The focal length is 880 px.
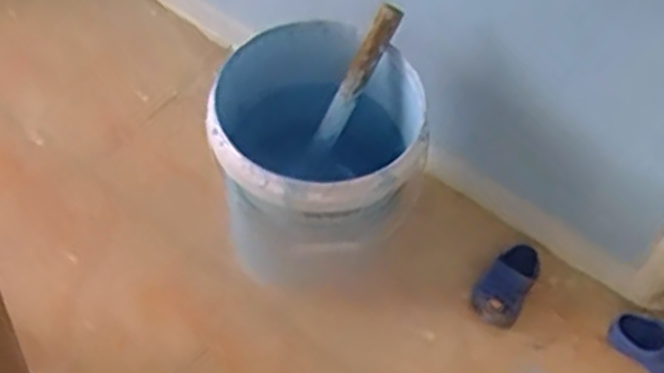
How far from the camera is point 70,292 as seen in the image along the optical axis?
4.692 feet

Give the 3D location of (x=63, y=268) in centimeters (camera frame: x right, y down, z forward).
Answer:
(-44.9, 13.7, 146.5)

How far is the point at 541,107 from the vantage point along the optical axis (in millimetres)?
1441

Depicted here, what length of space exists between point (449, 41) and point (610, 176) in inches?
13.84

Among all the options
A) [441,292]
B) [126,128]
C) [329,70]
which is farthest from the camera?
[126,128]

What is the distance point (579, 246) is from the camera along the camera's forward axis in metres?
1.501

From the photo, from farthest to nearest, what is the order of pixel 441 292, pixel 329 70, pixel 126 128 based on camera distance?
pixel 126 128
pixel 441 292
pixel 329 70

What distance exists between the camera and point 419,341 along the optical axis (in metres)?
1.445

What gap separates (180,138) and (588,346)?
0.870 metres

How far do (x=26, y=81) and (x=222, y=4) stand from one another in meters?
0.417

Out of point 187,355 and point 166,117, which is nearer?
point 187,355

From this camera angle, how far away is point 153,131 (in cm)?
170.8

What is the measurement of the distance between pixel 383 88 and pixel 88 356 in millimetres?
627

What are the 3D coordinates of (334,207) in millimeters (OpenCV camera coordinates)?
(3, 30, 1223)

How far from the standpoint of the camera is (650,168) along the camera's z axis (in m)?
1.347

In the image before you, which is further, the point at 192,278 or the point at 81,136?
the point at 81,136

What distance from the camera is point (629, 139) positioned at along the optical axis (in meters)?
1.354

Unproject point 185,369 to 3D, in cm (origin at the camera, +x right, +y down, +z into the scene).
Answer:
(-23.4, 29.2, 139.5)

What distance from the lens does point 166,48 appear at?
1.776 m

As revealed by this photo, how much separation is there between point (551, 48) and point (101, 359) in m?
0.860

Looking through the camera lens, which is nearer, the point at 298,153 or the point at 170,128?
the point at 298,153

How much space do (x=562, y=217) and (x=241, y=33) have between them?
742mm

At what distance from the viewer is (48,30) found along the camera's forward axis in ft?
5.840
